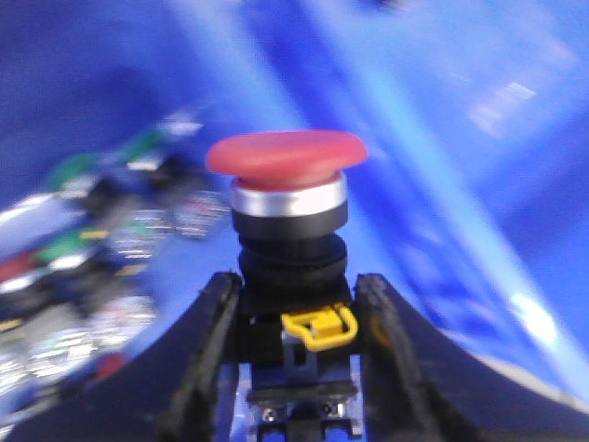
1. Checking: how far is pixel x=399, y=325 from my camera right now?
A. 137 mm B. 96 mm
B.
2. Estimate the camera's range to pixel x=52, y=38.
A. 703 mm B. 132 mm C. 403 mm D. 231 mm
D.
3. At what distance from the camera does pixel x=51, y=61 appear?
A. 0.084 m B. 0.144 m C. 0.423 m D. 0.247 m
D.
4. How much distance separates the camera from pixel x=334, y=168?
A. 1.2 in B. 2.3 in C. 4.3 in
C.
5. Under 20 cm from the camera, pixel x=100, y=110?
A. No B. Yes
A.
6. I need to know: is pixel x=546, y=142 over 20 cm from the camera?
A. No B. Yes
B.
